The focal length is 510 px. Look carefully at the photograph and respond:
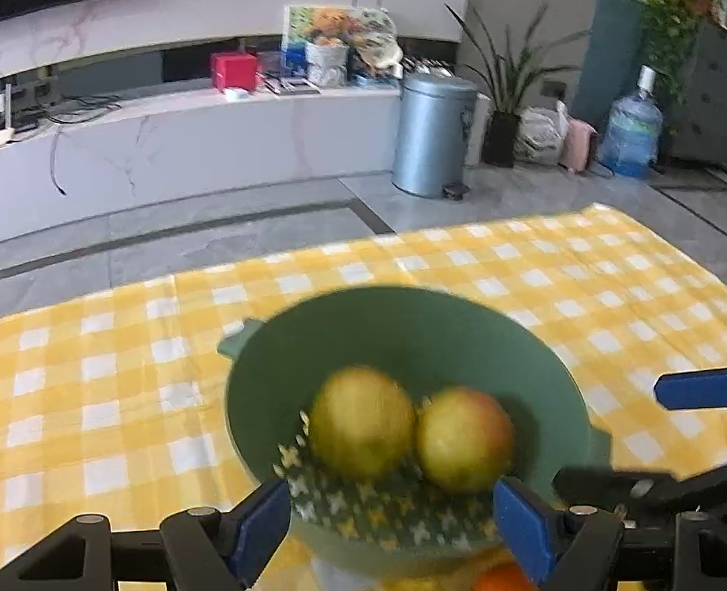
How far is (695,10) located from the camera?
1.988 meters

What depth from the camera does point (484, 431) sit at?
0.282m

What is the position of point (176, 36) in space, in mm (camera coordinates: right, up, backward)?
(-646, 912, -1528)

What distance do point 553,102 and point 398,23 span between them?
37.39 inches

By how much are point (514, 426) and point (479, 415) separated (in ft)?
0.150

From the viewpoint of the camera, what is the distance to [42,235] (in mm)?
1389

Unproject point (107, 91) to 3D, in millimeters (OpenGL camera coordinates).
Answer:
(-906, 749, -1562)

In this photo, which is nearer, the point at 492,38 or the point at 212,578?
the point at 212,578

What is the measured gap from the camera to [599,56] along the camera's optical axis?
7.410 feet

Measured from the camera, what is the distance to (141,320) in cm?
42.4

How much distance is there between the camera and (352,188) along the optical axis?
1742 millimetres

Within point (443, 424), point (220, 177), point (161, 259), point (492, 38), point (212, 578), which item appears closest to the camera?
point (212, 578)

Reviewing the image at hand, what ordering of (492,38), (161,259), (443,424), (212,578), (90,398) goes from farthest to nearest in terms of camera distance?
1. (492,38)
2. (161,259)
3. (90,398)
4. (443,424)
5. (212,578)

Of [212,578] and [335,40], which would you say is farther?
[335,40]

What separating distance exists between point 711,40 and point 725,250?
1.322 metres

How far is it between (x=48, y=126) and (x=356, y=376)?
1552 millimetres

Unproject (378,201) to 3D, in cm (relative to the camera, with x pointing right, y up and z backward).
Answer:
(4.9, 30.9, -167.0)

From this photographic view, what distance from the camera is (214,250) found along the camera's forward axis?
1.359m

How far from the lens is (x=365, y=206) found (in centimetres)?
163.5

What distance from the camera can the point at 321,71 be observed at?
1.710 meters

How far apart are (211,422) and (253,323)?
9.2 cm

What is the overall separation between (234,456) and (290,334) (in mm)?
89

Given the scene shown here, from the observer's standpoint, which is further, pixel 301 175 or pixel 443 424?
pixel 301 175
